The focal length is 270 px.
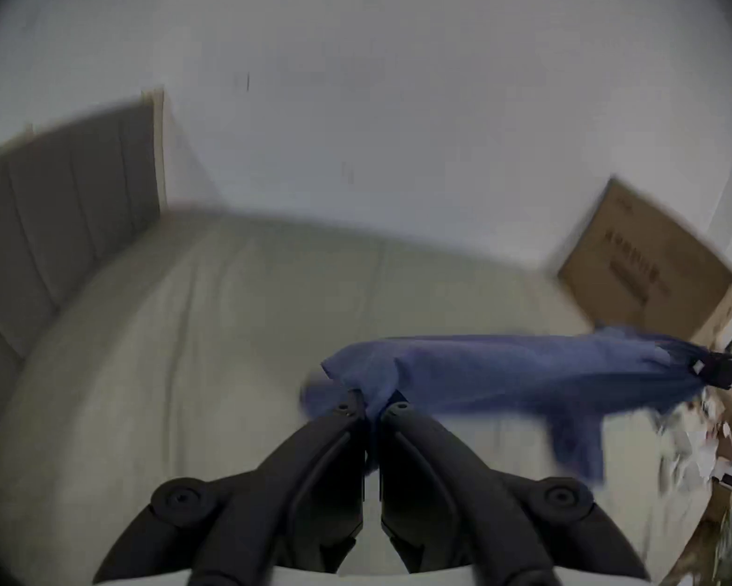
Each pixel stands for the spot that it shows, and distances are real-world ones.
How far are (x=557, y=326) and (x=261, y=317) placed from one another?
74.1 centimetres

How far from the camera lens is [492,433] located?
1.142 feet

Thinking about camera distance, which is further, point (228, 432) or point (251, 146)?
point (251, 146)

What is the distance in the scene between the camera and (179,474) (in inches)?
8.36

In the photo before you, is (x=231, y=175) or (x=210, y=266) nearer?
(x=210, y=266)

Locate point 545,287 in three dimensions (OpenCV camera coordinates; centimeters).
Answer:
(61.3, -1.3, 77.7)

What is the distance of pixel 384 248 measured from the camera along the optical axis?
0.699m

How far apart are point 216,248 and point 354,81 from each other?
20.47 inches

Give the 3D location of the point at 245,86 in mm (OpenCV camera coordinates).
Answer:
(-314, -526, 502)

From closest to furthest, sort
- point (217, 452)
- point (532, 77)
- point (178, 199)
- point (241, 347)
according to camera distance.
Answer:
point (217, 452), point (241, 347), point (532, 77), point (178, 199)

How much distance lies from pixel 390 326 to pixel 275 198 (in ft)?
1.700

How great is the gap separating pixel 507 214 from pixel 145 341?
98.7 centimetres

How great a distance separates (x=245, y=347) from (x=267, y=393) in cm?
8.6

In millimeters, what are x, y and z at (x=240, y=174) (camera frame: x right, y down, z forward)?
(-365, -338, 666)

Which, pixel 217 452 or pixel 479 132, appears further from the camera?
pixel 479 132

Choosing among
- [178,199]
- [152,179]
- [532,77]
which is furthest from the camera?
[178,199]

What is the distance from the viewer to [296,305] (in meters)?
0.470

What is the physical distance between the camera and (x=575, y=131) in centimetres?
55.6

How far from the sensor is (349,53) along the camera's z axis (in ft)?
1.534

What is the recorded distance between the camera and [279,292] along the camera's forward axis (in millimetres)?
485

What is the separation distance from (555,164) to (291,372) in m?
0.927

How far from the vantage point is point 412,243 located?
76.3 centimetres

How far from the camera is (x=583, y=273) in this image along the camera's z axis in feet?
2.602
